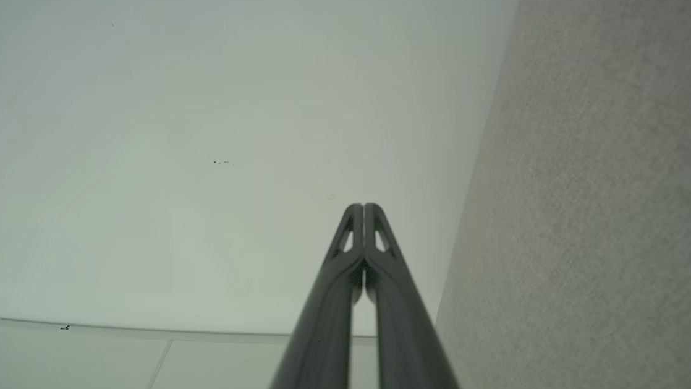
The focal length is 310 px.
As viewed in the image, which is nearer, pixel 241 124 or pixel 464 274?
pixel 464 274

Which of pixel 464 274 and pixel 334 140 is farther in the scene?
pixel 334 140

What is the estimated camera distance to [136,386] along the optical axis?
0.784m

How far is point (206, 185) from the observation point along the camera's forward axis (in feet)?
2.287

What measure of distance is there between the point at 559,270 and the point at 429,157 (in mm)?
460

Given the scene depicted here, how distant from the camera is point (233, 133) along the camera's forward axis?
634mm

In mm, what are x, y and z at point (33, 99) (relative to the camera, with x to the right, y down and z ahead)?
(-638, -194, 615)

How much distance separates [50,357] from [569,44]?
4.245 feet

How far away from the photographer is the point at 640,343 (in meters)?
0.135

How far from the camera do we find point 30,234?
0.798 metres

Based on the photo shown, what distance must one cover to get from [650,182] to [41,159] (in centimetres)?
100.1

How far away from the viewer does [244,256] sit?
0.780m

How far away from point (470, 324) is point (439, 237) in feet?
1.312

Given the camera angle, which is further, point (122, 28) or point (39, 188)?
point (39, 188)

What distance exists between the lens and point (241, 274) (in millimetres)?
812

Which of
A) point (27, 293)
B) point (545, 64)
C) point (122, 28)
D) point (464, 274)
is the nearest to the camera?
point (545, 64)

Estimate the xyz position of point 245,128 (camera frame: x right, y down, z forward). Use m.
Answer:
(-0.203, -0.136, 0.627)

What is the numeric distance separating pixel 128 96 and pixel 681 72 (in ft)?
2.502

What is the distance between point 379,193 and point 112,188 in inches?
24.54

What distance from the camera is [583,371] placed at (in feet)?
0.563

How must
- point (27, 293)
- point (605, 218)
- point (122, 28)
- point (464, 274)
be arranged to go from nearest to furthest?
point (605, 218)
point (464, 274)
point (122, 28)
point (27, 293)

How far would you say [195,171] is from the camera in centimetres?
68.4

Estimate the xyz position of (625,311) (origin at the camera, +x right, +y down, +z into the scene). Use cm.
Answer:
(14.6, 6.1, 14.4)
